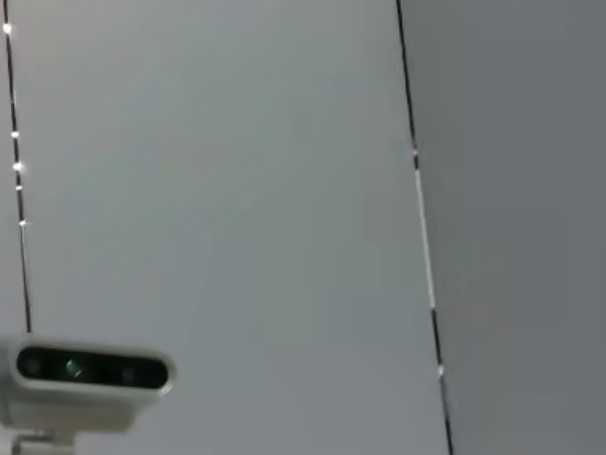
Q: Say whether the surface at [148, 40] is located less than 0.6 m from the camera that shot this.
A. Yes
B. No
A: B. No
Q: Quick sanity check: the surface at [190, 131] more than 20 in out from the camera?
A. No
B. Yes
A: B. Yes
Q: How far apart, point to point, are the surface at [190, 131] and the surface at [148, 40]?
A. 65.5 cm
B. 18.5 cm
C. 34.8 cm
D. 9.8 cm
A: D. 9.8 cm
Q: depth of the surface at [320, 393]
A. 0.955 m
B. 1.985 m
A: A. 0.955 m
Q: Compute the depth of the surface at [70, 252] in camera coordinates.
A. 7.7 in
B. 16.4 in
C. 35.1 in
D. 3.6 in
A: C. 35.1 in
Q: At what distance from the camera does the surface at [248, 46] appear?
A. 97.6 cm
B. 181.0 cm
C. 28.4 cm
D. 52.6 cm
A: A. 97.6 cm
